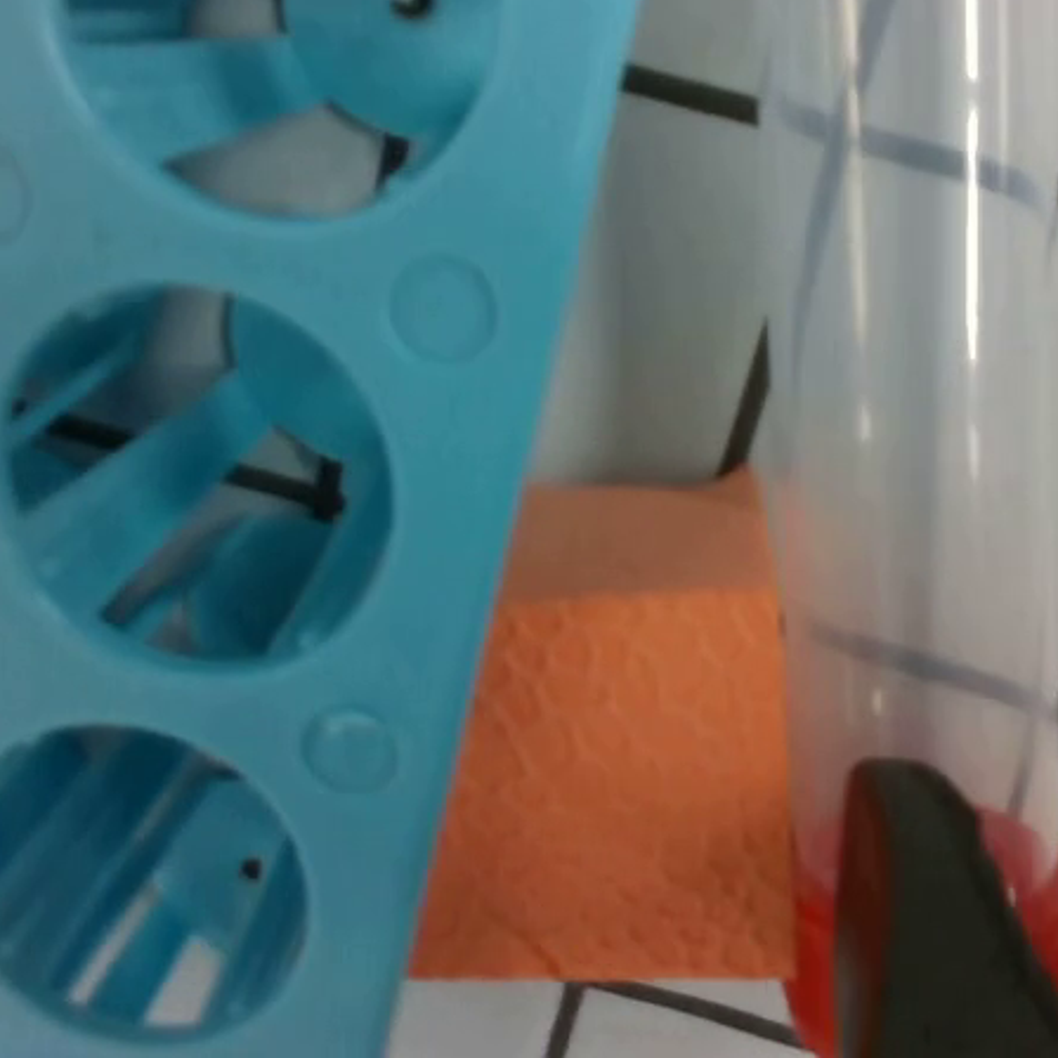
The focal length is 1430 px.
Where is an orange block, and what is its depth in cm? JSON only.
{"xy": [617, 844], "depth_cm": 11.2}
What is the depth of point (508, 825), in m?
0.113
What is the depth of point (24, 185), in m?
0.089
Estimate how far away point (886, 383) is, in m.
0.125
